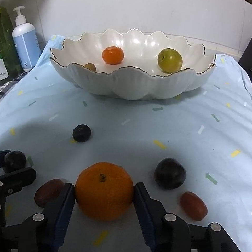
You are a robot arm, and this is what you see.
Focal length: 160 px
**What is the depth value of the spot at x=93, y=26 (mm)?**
356

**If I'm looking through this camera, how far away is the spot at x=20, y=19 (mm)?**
262

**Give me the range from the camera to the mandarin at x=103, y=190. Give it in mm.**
100

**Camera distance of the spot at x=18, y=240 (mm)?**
49

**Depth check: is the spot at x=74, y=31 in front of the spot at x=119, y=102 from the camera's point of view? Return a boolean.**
False

